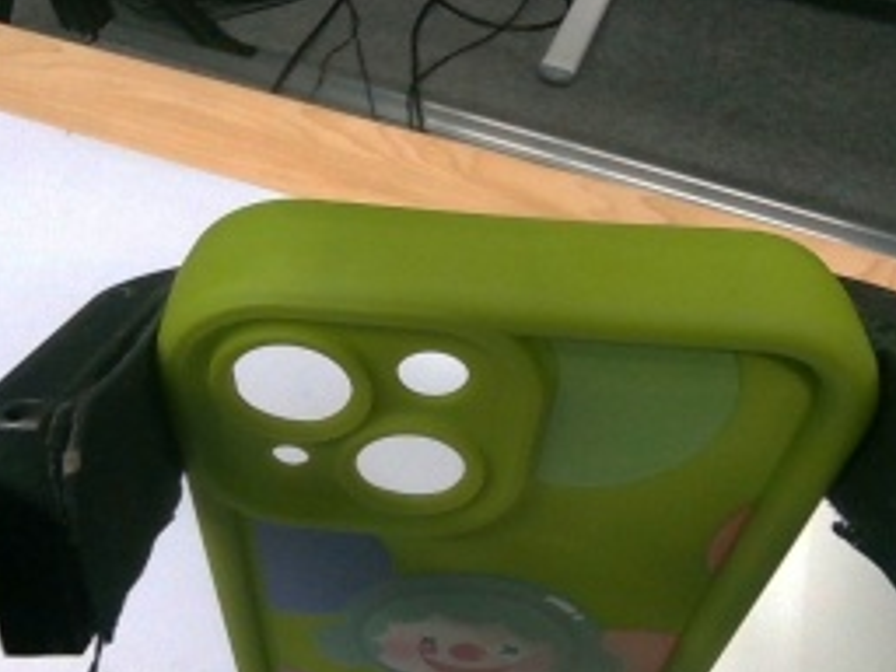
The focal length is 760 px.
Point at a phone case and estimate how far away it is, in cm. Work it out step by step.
Location: (523, 418)
Edge pixels: (183, 446), (852, 446)
Span in the image = 852 - 183 = 669 px
True span: about 7.0 cm
Depth = focal length * true span / span in the image = 760 * 7.0 / 669 = 8.0 cm
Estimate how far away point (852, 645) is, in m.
0.271
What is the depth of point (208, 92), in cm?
53.6
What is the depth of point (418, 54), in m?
1.557
